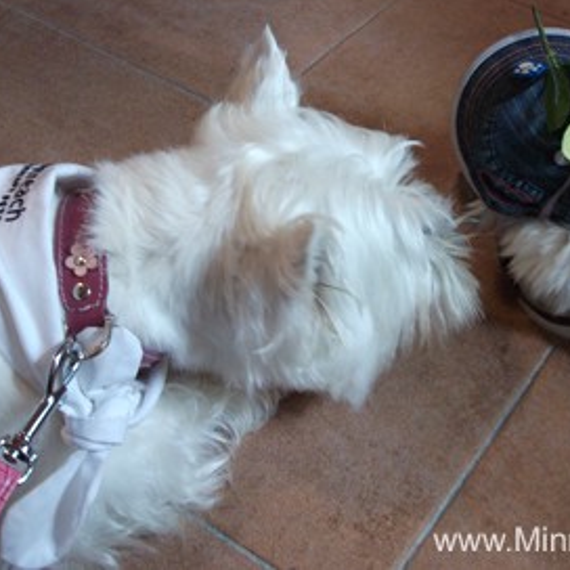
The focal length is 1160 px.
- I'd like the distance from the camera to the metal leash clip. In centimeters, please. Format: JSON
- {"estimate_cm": 55.3}
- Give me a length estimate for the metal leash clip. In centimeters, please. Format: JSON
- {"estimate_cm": 8.5}
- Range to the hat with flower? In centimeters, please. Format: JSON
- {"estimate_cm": 69.2}
